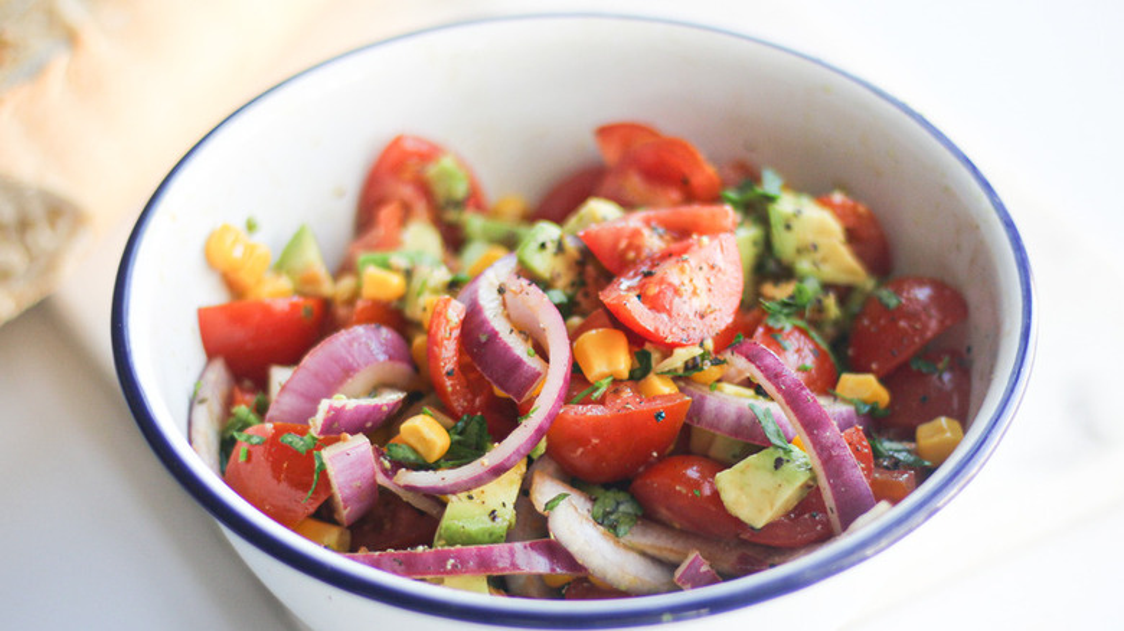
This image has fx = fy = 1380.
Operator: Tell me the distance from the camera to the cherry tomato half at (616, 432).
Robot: 235 millimeters
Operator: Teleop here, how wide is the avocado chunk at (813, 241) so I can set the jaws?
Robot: 13 millimeters
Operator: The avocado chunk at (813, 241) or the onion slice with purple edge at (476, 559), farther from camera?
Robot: the avocado chunk
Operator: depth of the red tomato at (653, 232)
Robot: 266 millimeters
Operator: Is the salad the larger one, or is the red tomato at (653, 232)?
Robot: the salad
